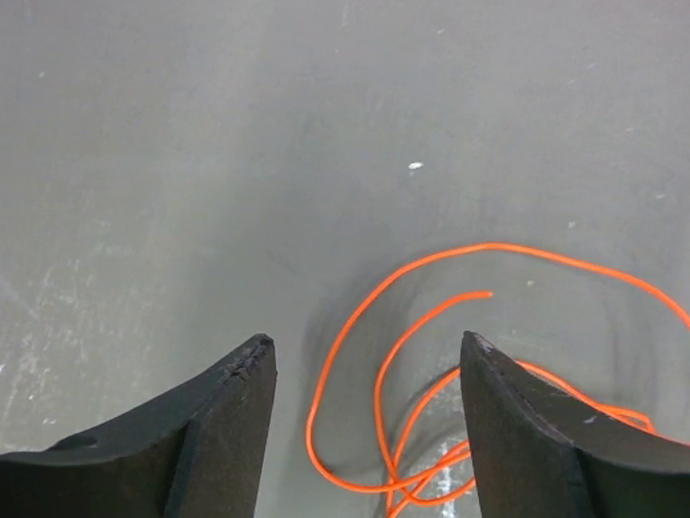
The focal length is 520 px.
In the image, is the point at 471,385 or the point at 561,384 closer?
the point at 471,385

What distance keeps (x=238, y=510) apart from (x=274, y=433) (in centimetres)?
6.9

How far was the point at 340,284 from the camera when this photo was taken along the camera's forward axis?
18.2 cm

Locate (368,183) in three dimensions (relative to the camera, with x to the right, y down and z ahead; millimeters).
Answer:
(8, -27, 186)

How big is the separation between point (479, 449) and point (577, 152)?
129mm

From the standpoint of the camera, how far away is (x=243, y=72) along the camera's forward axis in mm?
185

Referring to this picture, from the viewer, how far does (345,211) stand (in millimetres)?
184

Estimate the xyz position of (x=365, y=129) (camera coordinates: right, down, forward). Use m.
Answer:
(0.007, -0.046, 0.188)

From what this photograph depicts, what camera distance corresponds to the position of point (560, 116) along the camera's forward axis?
19.6 cm

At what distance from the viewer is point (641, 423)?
0.618ft

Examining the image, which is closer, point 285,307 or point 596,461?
point 596,461

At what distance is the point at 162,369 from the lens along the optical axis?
6.82 inches

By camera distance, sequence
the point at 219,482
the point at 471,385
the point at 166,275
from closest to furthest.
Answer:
the point at 219,482 < the point at 471,385 < the point at 166,275

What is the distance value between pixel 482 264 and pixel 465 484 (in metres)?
0.08

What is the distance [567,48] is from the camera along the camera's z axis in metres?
0.20

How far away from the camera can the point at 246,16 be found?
0.612 feet

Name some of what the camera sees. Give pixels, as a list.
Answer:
- thin looped orange cable [487, 246]

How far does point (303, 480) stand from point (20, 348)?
102 mm
